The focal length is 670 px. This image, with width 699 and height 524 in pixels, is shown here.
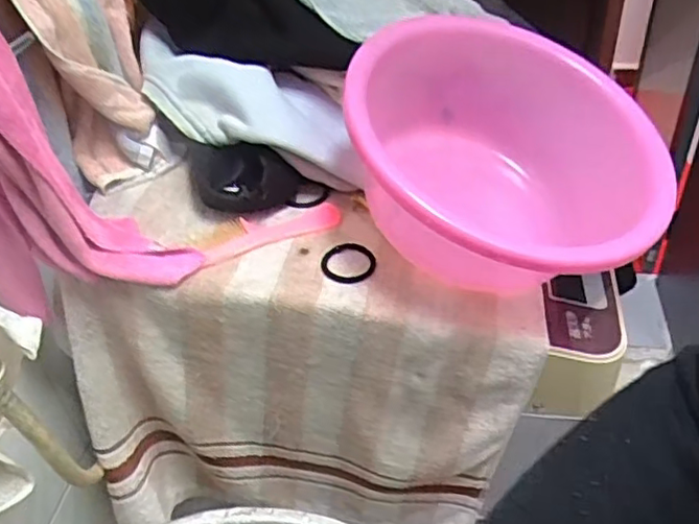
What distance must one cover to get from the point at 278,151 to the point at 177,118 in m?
0.12

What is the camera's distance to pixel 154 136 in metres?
0.77

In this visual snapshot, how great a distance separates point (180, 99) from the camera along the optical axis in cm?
75.8

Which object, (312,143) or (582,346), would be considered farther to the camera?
(312,143)

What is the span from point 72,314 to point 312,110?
35.0 centimetres

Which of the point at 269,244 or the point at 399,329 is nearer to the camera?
the point at 399,329

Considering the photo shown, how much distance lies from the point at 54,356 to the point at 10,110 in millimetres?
373

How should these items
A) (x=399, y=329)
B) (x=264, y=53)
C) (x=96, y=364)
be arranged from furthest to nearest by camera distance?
(x=264, y=53)
(x=96, y=364)
(x=399, y=329)

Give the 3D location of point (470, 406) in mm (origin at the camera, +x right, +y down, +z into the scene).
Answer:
(126, 151, 693)

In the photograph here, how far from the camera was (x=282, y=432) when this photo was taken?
2.527 ft

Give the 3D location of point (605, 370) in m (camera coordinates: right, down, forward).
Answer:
(0.251, 0.106, 0.654)

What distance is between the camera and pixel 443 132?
0.78 m

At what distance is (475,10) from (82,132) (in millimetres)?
491

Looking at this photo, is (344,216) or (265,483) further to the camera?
(265,483)

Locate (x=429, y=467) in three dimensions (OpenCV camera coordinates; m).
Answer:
(0.091, 0.232, 0.753)

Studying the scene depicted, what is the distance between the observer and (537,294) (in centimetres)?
67.0

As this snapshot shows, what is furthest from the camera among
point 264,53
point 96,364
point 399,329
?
point 264,53

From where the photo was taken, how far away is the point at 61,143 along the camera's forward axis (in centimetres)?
72.8

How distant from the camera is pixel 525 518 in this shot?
0.969ft

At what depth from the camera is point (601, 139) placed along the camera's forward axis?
76.8cm

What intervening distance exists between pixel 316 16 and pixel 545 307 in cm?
42.3

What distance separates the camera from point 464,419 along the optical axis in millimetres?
705

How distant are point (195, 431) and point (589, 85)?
58.9cm
